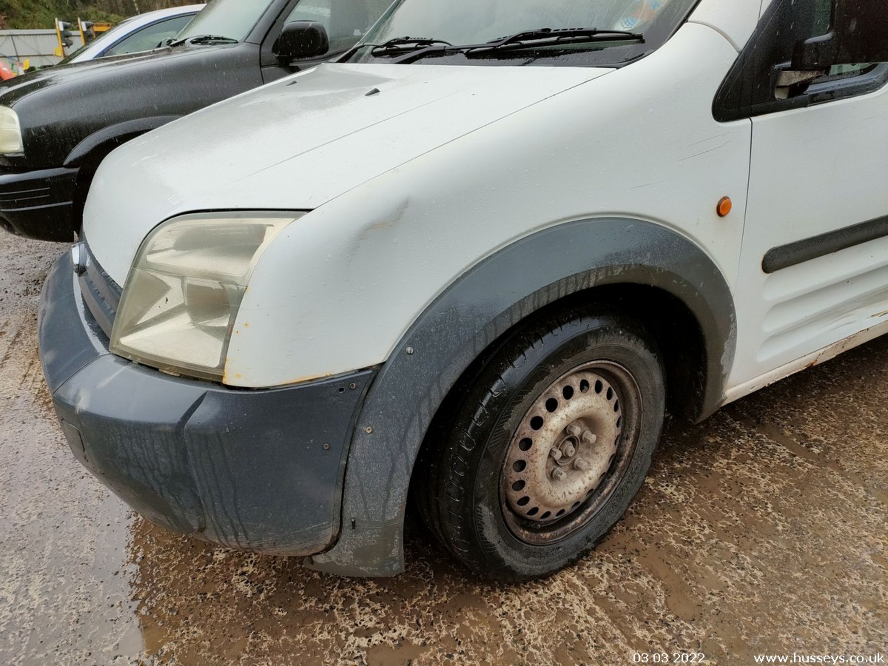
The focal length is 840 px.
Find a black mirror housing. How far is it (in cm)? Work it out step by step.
Location: (301, 41)
Opposite edges: (274, 49), (327, 34)
Span in pixels = √((327 - 274)² + (49 - 34)²) = 55 px
Real span ≈ 22.2 cm
Depth = focal length × real span / span in pixels = 840 × 22.2 / 55 = 339.1 cm
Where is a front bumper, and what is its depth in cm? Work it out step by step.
Location: (199, 439)
Opposite edges: (42, 359), (340, 505)
Span in pixels = √((340 - 42)² + (505 - 359)²) = 332 px
Real span ≈ 62.6 cm
Depth = focal length × real span / span in pixels = 840 × 62.6 / 332 = 158.4 cm
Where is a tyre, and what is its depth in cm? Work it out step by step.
Location: (544, 443)
Opposite edges: (459, 558), (632, 321)
Span in pixels = √((632 - 459)² + (558 - 321)²) = 293 px
Real span ≈ 64.7 cm
Depth = focal length × real span / span in pixels = 840 × 64.7 / 293 = 185.5 cm
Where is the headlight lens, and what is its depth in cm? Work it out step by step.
Location: (191, 290)
Opposite edges: (139, 361), (246, 214)
Span in pixels = √((246 - 139)² + (361 - 214)²) = 182 px
Real span ≈ 34.1 cm
Depth = focal length × real span / span in pixels = 840 × 34.1 / 182 = 157.4 cm
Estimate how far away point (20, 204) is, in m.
3.37
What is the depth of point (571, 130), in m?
1.62
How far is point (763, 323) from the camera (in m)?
2.04
